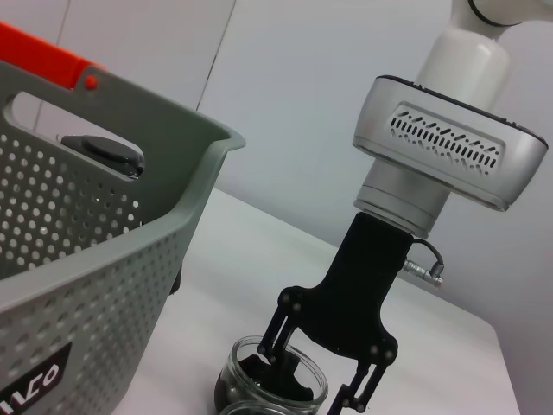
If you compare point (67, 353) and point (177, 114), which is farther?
point (177, 114)

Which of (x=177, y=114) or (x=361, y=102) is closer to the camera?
(x=177, y=114)

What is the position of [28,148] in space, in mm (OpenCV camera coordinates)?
(-172, -44, 378)

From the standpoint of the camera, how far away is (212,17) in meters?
0.84

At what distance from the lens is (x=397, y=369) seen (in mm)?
548

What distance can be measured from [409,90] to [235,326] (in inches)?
10.93

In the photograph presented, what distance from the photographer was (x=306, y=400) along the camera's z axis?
367 mm

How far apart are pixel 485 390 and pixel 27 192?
0.51 m

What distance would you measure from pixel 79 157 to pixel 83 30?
26.4 centimetres

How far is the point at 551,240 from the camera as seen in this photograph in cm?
81.9

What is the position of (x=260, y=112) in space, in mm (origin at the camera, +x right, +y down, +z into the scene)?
(-18, -168, 903)

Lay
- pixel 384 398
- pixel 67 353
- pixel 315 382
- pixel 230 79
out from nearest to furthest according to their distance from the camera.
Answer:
pixel 67 353 < pixel 315 382 < pixel 384 398 < pixel 230 79

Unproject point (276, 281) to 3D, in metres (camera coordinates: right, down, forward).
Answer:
(0.007, 0.085, 0.633)

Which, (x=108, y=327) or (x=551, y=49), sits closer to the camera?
(x=108, y=327)

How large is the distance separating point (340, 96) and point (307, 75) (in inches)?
2.59

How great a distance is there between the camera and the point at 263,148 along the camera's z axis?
913 mm

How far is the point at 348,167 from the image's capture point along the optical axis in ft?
2.90

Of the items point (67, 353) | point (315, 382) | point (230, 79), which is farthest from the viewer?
point (230, 79)

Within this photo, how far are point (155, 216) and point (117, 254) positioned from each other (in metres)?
0.16

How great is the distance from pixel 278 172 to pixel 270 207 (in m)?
0.07

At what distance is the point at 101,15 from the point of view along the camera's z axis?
1.935 ft

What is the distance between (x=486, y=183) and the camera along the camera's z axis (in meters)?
0.32

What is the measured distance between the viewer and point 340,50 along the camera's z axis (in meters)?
0.85
